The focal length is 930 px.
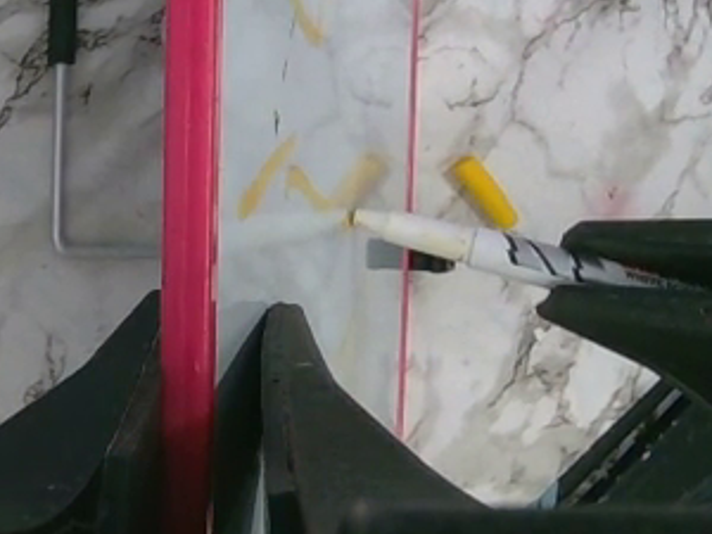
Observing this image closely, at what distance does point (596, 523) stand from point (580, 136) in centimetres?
45.6

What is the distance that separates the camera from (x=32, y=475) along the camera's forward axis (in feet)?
0.256

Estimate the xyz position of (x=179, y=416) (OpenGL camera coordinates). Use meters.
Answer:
(-0.020, -0.017, -0.105)

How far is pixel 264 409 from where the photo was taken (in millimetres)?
101

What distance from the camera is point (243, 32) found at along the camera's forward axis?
0.408ft

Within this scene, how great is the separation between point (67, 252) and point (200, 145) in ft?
0.829

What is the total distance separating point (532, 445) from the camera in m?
0.481

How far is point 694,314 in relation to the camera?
198mm

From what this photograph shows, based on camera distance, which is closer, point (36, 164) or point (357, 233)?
point (357, 233)

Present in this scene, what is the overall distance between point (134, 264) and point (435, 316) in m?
0.149

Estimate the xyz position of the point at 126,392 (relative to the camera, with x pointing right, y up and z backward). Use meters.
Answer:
(-0.025, -0.014, -0.102)

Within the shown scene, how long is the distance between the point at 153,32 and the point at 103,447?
0.288 meters

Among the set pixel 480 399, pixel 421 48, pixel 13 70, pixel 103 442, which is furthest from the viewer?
pixel 480 399

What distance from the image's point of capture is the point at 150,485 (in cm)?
10.0

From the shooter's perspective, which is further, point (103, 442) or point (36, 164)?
point (36, 164)

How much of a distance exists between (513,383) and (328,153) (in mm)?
296

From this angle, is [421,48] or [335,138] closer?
[335,138]

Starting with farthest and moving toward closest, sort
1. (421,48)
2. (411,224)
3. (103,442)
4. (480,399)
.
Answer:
1. (480,399)
2. (421,48)
3. (411,224)
4. (103,442)

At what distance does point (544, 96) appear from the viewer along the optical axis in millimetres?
458

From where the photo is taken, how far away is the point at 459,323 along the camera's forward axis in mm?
447

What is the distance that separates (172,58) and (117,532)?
0.171ft

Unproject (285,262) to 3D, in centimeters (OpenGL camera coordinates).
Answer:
(-1.2, 0.1, -15.5)

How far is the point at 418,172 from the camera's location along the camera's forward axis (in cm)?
42.3
